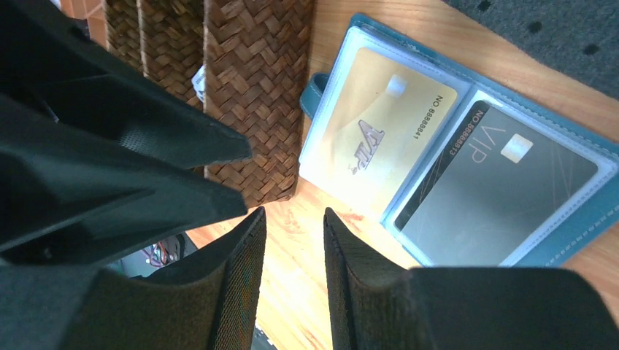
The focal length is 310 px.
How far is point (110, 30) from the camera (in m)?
0.271
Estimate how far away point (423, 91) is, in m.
0.151
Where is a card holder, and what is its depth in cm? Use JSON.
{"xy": [506, 202], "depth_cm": 14.0}
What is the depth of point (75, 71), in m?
0.116
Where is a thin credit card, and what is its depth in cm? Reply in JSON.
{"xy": [504, 178], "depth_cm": 13.9}
